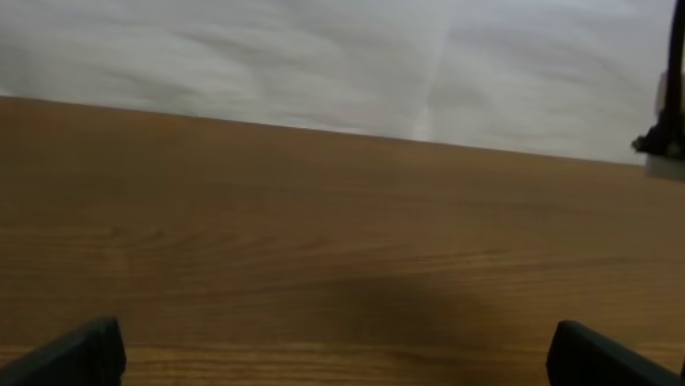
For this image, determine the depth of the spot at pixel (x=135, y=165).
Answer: 469 millimeters from the camera.
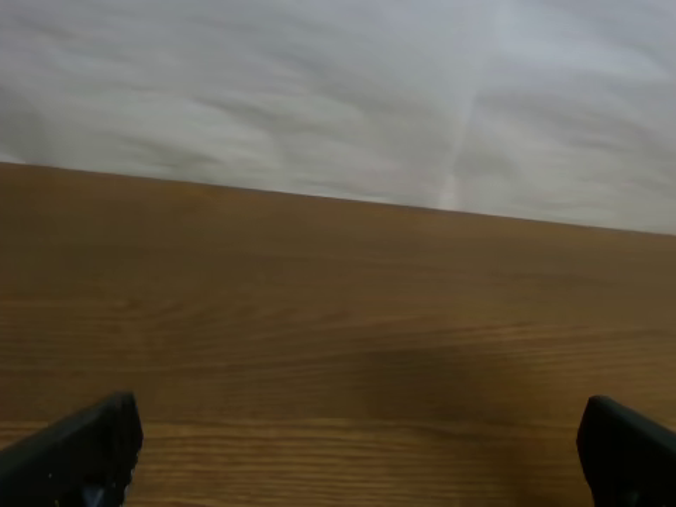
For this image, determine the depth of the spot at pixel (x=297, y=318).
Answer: 403 millimeters from the camera.
